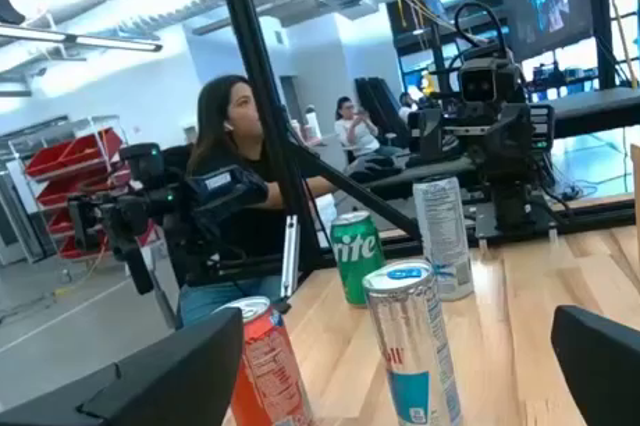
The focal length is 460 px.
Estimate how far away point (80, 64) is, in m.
4.789
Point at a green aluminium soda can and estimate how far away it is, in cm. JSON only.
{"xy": [356, 248], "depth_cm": 59.5}
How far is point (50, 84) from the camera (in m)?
4.751
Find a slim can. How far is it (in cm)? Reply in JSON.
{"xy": [402, 291], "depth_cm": 31.5}
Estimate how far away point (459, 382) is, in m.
0.421
